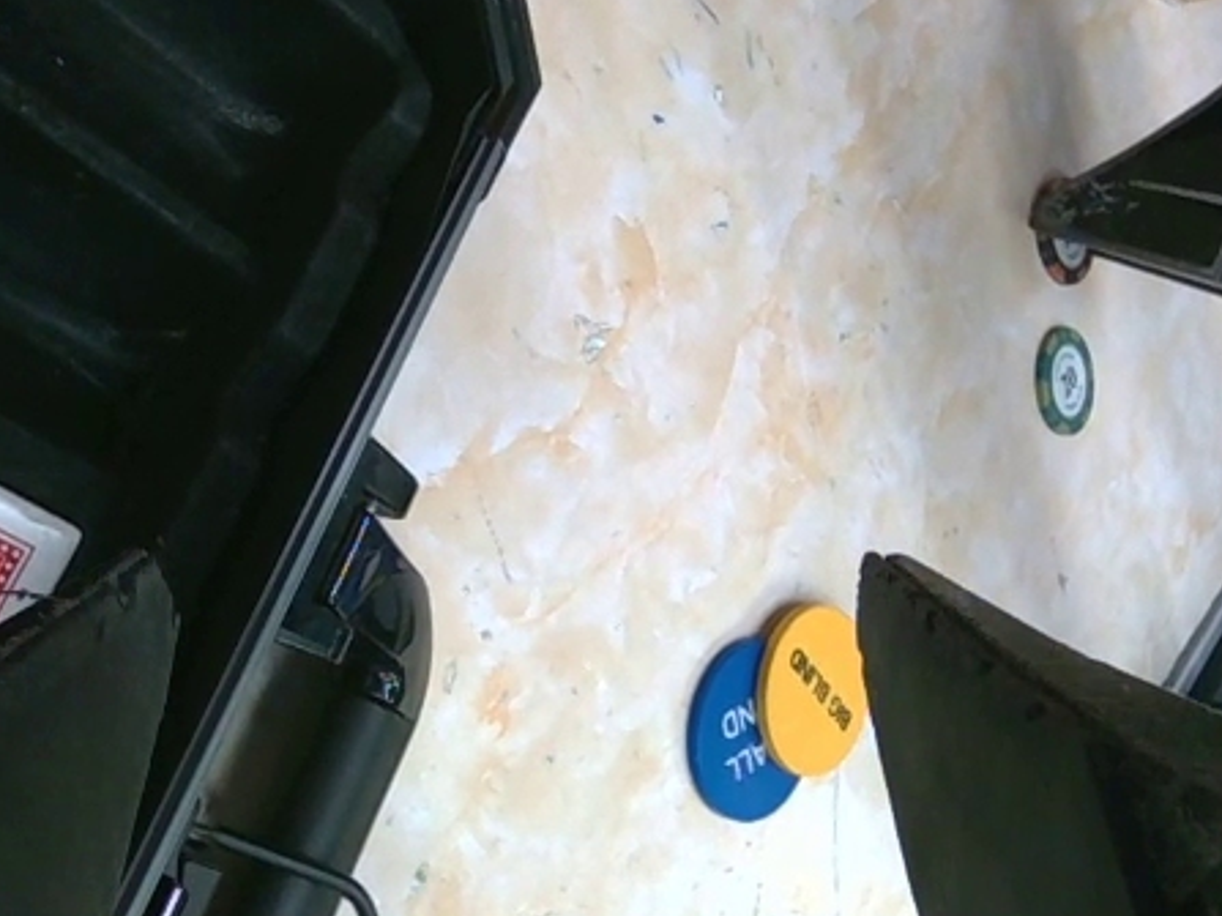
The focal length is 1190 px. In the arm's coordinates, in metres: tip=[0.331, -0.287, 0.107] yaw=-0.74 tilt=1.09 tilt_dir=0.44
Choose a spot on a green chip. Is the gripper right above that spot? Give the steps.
Green chip: pixel (1067, 365)
Where the gripper would land: (330, 575)
Error right in the picture ≈ 0.330 m
Error up in the picture ≈ 0.072 m
Picture right, in the arm's axes = (cos(yaw), sin(yaw)) = (cos(-0.74), sin(-0.74)) = (0.738, -0.674)
Picture up, in the arm's axes = (-sin(yaw), cos(yaw)) = (0.674, 0.738)
Move = error right × picture right + error up × picture up = 0.330 × (0.738, -0.674) + 0.072 × (0.674, 0.738) = (0.292, -0.169) m
New position = tip + move = (0.331, -0.287) + (0.292, -0.169) = (0.623, -0.456) m
Length of the move = √(0.292² + (-0.169)²) = 0.337 m
Lined up (within 0.02 m)? 0.337 ≥ 0.02, so no
